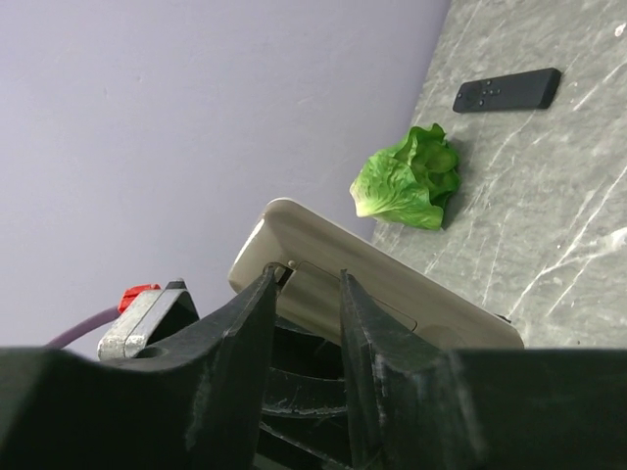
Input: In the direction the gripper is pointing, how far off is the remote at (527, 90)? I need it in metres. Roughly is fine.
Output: Looks like 0.28 metres.
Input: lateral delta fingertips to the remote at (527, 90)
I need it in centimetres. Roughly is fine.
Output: 21 centimetres to the right, roughly.
